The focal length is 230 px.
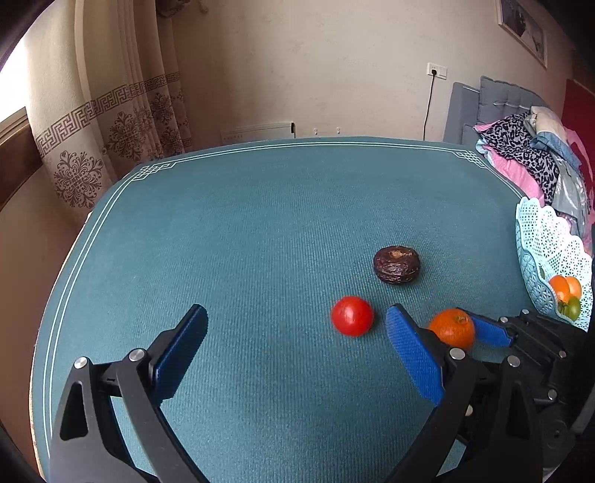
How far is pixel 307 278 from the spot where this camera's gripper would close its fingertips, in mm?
61

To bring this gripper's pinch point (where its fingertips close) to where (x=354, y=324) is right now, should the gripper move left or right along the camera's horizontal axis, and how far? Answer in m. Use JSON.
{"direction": "right", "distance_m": 0.041}

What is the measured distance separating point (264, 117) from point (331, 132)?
415 mm

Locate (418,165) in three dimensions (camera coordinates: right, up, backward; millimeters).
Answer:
(209, 134, -331)

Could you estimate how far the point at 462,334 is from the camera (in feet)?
0.367

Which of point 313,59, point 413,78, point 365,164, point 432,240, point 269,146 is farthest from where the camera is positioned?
point 413,78

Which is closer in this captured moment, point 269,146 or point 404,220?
point 404,220

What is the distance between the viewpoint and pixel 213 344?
15.0 centimetres

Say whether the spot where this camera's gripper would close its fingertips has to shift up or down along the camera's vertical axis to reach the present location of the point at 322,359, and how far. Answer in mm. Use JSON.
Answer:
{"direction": "down", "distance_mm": 46}

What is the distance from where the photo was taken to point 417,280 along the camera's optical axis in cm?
18.6

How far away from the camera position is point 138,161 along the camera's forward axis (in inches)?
19.24

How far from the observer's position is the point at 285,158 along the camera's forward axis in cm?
33.5

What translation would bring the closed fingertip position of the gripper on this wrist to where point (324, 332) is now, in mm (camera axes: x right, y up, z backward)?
(22, -30, -29)

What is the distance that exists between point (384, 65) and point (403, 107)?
313 mm

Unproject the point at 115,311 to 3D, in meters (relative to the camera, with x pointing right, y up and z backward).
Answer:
(-0.169, -0.064, -0.159)

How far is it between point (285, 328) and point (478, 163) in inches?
20.09

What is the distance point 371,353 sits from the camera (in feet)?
0.479

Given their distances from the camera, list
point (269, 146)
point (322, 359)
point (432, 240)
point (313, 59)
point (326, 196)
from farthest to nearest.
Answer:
point (313, 59)
point (269, 146)
point (326, 196)
point (432, 240)
point (322, 359)

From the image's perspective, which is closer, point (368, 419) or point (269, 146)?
point (368, 419)

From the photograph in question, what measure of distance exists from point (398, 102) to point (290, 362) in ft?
5.076

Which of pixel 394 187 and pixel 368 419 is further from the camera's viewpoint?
pixel 394 187

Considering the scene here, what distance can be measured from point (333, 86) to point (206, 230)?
125.2 centimetres

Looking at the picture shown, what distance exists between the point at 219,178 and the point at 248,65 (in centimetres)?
105.5

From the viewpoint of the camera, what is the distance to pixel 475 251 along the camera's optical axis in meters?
0.204

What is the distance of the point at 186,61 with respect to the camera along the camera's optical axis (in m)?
0.811

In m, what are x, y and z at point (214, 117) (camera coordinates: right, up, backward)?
(-0.458, 0.716, -1.098)

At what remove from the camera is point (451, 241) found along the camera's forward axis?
21.5cm
